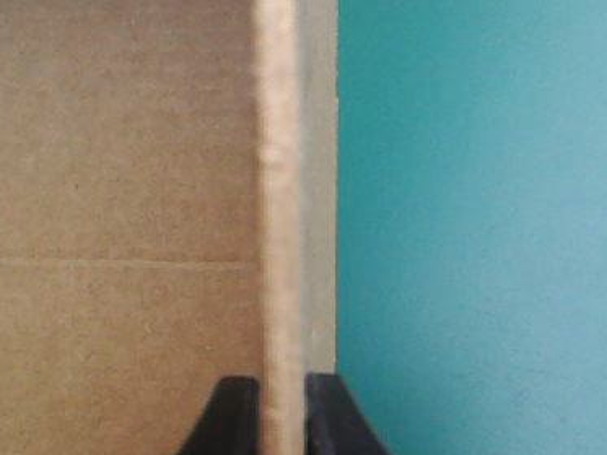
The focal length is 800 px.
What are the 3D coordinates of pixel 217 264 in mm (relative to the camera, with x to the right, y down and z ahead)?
(-20, 9, 187)

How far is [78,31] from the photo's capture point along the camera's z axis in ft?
0.596

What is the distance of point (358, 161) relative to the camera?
47.0 centimetres

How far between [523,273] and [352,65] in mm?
164

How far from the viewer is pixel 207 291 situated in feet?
0.617

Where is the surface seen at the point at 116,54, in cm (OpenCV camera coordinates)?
(-4.3, -4.0, 18.2)

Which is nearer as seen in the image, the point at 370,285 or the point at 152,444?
the point at 152,444

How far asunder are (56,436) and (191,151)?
0.078 metres

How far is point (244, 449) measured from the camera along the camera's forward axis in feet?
0.309

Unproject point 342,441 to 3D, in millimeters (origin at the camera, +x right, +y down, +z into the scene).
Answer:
(5, 26, 97)

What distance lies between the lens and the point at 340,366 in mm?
429

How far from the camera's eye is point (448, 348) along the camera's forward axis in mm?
420

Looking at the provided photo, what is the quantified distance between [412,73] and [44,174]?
0.330m

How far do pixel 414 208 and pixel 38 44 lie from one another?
0.297 metres

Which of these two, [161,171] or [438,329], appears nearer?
[161,171]

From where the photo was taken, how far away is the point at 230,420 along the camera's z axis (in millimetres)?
102

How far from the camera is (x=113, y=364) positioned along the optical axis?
7.58 inches

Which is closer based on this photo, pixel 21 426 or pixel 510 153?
pixel 21 426

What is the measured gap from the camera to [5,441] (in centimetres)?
19.7

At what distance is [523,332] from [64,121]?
29.4cm

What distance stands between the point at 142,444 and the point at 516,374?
259 mm
